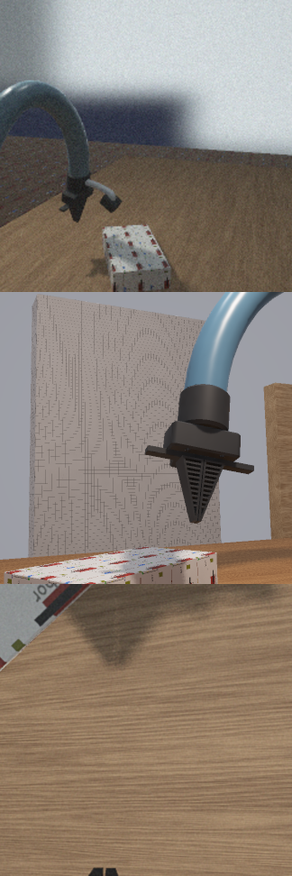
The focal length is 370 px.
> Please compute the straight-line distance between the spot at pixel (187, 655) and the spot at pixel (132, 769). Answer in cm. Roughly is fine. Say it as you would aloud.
Eight centimetres
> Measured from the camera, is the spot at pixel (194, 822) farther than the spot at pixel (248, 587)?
Yes
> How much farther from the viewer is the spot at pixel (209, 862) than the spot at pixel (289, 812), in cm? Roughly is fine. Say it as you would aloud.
Four centimetres
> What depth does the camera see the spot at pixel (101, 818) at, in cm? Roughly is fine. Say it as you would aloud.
Twenty-five centimetres
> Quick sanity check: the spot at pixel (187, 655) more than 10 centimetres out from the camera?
Yes
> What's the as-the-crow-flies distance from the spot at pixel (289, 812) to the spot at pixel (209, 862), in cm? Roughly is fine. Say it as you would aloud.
Seven centimetres
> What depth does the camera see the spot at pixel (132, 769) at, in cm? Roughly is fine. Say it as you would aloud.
Twenty-two centimetres
